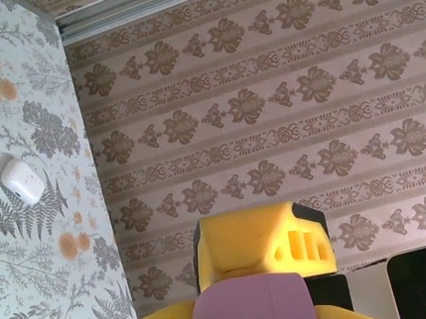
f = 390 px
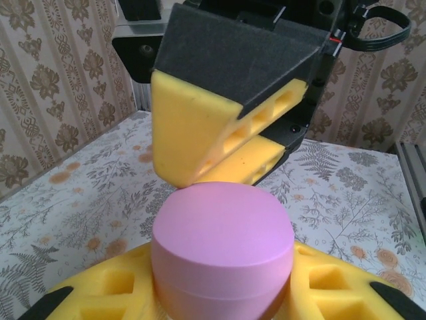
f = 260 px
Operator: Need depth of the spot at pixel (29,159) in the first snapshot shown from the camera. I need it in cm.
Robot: 57 cm.
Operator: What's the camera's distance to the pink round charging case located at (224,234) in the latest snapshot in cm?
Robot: 6 cm.
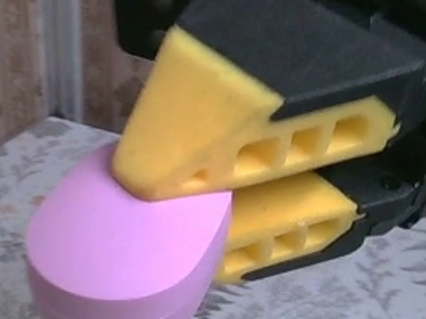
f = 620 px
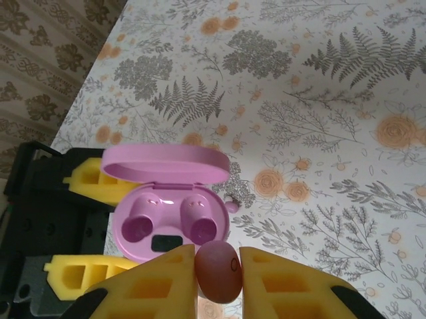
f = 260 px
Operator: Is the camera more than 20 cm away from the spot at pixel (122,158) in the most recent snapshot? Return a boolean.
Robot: False
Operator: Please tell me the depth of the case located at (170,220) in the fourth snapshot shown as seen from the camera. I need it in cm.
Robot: 13 cm.
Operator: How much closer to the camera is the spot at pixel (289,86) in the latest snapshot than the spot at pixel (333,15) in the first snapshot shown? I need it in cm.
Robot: 30 cm.
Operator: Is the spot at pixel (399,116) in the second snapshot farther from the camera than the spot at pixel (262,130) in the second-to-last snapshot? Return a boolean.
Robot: True
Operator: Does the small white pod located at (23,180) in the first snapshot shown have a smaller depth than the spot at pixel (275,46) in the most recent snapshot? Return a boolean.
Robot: False
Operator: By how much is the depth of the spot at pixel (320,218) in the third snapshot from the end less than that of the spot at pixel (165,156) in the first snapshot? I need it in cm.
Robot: 33 cm.
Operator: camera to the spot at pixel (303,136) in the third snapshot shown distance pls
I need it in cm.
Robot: 15 cm.
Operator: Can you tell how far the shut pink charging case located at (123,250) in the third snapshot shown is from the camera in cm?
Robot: 13 cm.
